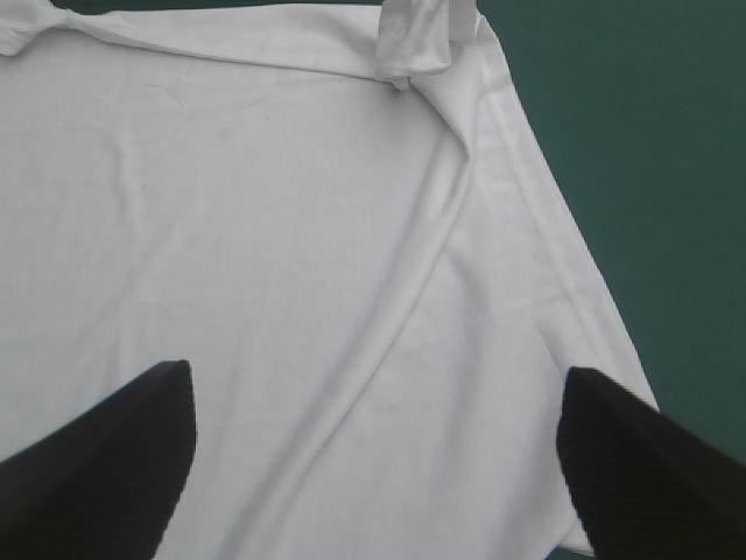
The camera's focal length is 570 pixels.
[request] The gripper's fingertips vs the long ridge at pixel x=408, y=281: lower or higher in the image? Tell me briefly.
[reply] The gripper's fingertips are lower in the image.
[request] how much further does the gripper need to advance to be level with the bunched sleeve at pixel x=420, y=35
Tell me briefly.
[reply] It's 302 millimeters.
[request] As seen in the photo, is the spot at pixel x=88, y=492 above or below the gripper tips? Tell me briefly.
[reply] In the photo, the spot at pixel x=88, y=492 is below the gripper tips.
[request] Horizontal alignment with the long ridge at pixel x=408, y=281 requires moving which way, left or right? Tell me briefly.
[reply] That's right.
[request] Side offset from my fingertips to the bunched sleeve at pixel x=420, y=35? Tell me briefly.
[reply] Estimate: 29 millimeters right.
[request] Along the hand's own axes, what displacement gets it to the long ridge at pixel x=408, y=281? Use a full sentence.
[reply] It's 23 millimeters right, 86 millimeters down and 261 millimeters forward in the gripper's frame.
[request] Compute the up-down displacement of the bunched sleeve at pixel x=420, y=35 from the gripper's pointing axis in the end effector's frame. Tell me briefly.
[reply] 72 millimeters up in the wrist view.
